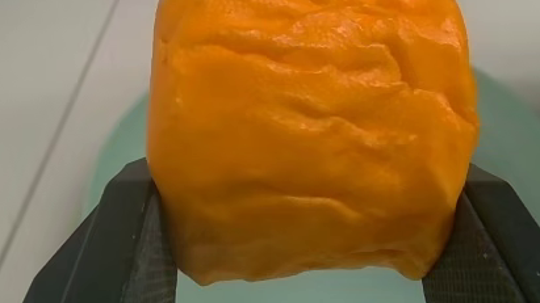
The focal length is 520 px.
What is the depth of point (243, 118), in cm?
7.4
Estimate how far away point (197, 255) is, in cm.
8.2
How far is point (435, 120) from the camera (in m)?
0.08
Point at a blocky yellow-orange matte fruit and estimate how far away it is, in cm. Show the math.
Location: (314, 123)
Edge pixels: (149, 119), (477, 119)
Apparent span = 477 - 149 = 328 px
Real span ≈ 5.0 cm
Distance from the camera = focal length · real span / apparent span = 520 · 5.0 / 328 = 7.9 cm
